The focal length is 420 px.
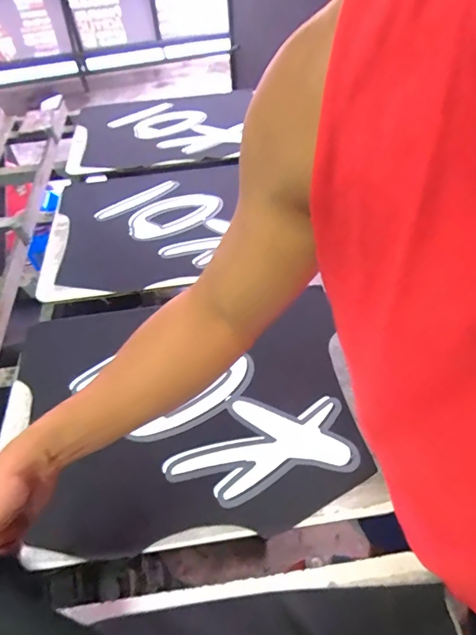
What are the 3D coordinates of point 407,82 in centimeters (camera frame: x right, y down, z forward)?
(8.1, -11.2, 20.0)

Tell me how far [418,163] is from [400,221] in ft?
0.103

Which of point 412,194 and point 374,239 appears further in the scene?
point 374,239

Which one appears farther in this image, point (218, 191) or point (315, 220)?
point (218, 191)

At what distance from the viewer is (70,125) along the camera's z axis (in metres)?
1.350

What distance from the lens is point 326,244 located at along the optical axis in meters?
0.275

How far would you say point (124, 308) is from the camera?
0.794 m

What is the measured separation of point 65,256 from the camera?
888mm

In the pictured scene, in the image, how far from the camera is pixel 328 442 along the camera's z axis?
0.596 meters

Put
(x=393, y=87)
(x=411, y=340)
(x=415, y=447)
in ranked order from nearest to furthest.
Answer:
(x=393, y=87)
(x=411, y=340)
(x=415, y=447)

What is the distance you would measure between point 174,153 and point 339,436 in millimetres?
871

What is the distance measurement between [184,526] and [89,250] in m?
0.601

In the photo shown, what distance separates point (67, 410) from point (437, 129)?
14.75 inches

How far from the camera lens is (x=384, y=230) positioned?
23.6cm

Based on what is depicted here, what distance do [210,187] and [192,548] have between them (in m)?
0.788

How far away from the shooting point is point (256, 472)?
1.882 ft

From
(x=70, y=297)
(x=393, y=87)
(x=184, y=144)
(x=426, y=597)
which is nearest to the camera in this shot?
(x=393, y=87)

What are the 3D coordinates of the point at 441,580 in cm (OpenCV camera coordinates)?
(23.5, 30.4, 48.5)

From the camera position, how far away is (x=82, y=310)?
79.2 cm

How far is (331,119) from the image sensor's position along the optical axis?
0.745ft

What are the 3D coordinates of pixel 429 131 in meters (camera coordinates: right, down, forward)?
(0.091, -0.087, 0.197)

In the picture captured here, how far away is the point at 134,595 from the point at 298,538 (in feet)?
0.670

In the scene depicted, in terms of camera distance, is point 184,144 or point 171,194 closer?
point 171,194
